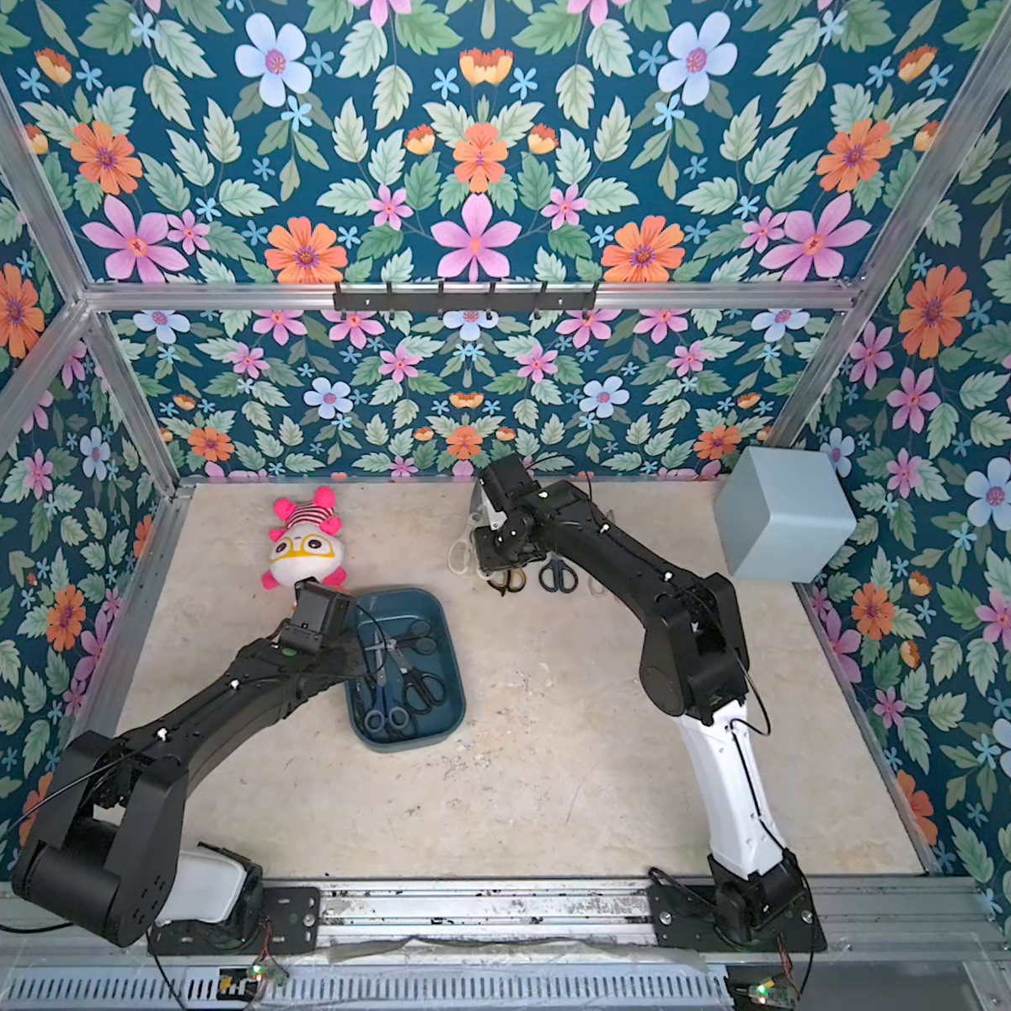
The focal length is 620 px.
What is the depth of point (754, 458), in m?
1.043
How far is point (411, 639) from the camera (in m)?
0.983
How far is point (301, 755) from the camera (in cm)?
89.3
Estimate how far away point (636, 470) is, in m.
1.257
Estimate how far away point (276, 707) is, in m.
0.612
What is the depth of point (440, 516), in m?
1.185
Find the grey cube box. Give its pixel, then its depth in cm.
(782, 514), 96.7 cm
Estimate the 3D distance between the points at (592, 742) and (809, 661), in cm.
38.8
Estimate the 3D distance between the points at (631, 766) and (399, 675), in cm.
36.0
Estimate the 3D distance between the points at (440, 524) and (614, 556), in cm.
52.0
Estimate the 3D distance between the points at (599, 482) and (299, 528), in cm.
60.2
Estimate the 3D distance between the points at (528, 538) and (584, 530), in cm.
8.3
